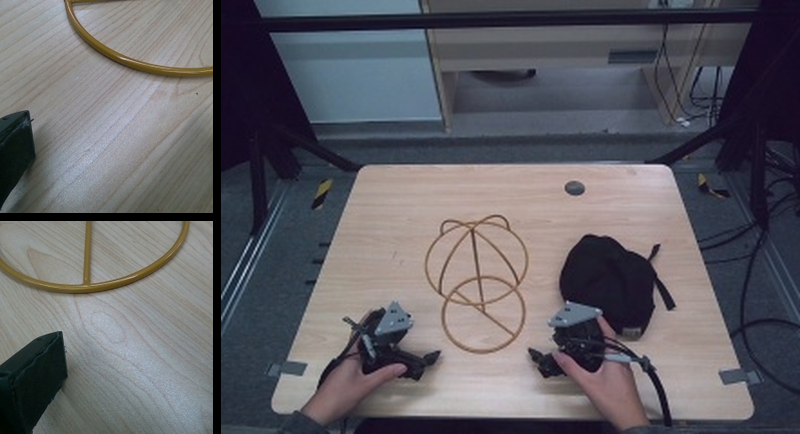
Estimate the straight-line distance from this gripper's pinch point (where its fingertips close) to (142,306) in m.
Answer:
0.020

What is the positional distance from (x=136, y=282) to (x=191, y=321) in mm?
43

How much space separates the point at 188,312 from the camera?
108mm

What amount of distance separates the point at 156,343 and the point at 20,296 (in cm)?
9.0

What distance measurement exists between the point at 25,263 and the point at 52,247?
0.074 ft

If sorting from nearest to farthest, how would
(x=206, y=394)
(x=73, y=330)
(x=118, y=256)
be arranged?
(x=206, y=394), (x=73, y=330), (x=118, y=256)

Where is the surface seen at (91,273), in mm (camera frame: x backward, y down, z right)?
(-132, -36, -10)

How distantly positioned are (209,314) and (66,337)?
8.3 cm

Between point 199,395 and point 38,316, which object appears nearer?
point 199,395

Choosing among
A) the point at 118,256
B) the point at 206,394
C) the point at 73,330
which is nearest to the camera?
the point at 206,394

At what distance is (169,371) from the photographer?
95mm

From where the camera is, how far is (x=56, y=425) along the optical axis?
0.093 metres

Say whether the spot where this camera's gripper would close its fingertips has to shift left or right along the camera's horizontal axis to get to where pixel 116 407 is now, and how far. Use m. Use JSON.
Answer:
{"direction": "left", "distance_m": 0.022}

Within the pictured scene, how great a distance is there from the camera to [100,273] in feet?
0.429

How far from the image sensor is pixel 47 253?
14.7 centimetres

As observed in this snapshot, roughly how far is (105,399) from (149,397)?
0.021 meters

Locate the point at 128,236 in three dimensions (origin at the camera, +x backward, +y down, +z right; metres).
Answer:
(-0.144, -0.069, 0.017)

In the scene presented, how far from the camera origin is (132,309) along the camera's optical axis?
0.115 m

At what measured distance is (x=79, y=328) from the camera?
4.48 inches

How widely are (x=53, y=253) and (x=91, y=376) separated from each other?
0.095 m

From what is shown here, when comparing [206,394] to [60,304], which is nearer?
[206,394]

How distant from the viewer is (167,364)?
0.317 feet

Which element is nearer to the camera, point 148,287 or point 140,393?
point 140,393

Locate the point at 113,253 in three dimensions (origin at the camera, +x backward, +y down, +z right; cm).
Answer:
(-13.8, -5.3, 0.5)

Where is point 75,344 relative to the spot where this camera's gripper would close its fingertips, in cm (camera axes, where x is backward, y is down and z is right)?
(0.0, 0.3, -4.3)

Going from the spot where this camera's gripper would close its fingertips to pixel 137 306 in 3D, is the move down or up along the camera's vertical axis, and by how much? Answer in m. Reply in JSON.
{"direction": "up", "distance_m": 0.019}

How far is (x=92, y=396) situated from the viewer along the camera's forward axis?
9.6cm
